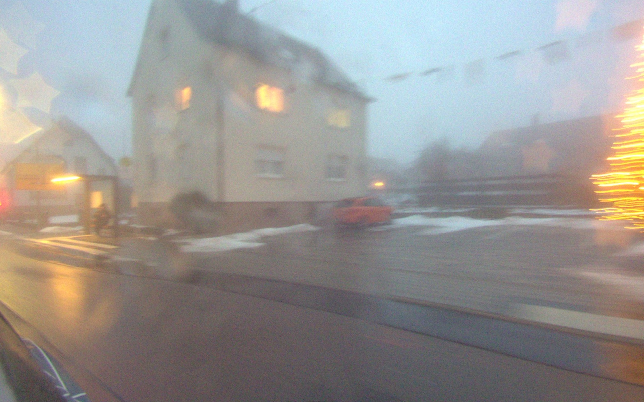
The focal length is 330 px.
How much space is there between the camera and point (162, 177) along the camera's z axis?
52.6ft

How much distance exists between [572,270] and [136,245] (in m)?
13.0

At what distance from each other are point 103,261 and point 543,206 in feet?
61.6

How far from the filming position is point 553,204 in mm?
16422

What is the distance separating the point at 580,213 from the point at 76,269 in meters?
17.6

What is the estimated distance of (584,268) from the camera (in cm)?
622

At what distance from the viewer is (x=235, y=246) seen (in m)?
10.8

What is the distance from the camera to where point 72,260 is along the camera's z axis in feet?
34.6

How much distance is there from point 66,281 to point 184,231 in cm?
1213

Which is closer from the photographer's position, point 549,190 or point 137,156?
point 549,190

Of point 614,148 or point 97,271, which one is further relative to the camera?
point 97,271

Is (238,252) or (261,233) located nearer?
(238,252)

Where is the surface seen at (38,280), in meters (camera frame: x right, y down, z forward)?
(-16.85, 4.77, 20.23)

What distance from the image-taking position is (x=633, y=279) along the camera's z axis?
544 cm

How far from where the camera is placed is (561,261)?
682 cm

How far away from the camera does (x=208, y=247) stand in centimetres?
1067

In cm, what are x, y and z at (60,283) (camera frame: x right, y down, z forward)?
(-1582, 502, 2062)

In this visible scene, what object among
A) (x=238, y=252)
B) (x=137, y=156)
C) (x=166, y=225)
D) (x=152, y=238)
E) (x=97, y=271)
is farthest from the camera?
(x=137, y=156)

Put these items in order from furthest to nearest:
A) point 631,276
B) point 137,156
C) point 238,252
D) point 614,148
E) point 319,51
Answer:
1. point 137,156
2. point 238,252
3. point 614,148
4. point 631,276
5. point 319,51

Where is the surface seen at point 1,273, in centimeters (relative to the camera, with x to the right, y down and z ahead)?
(-720, 164, 765)

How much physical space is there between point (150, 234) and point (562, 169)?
19170mm

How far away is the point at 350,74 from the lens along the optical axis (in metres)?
1.17

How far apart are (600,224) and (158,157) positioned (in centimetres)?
1876
